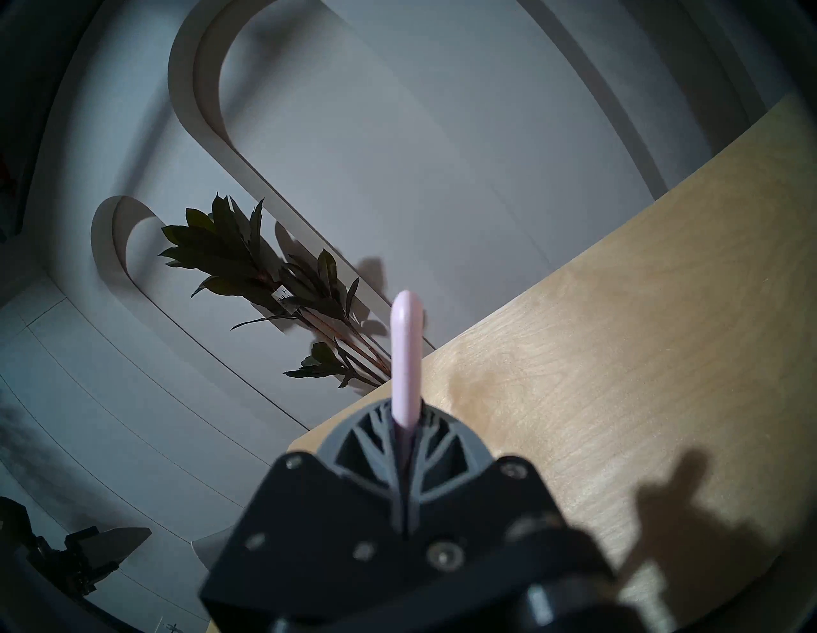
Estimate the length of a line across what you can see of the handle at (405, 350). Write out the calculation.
Physical size ≈ 4.5 cm
Opposite edges: (404, 428), (407, 290)
Size in the image = √((407 − 404)² + (428 − 290)²) = 138 px
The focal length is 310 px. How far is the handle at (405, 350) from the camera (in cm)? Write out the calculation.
Distance from the camera = focal length × physical size / size in the image = 310 × 4.5 / 138 = 10.1 cm
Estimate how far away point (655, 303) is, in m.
0.25
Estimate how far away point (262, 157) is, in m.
1.44
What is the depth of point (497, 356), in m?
0.36
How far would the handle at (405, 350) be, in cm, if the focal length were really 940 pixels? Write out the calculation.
Distance from the camera = focal length × physical size / size in the image = 940 × 4.5 / 138 = 30.7 cm
